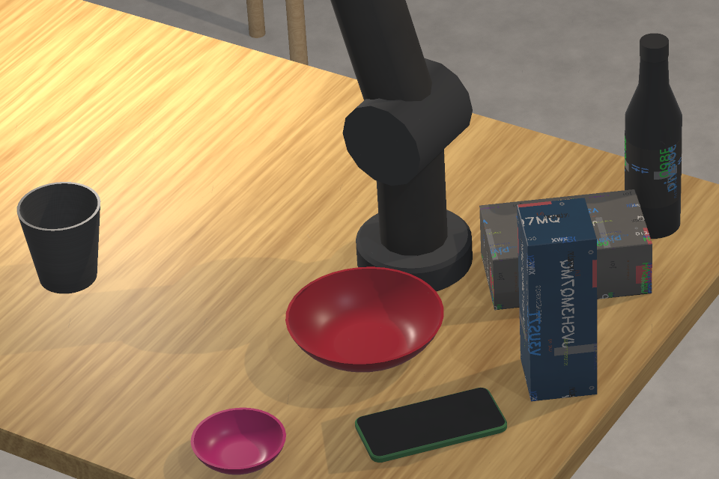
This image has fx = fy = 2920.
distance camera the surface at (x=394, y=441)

Approximately 286cm.

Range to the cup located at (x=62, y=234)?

Approximately 303cm.

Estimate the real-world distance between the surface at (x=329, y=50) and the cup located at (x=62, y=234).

Approximately 196cm.

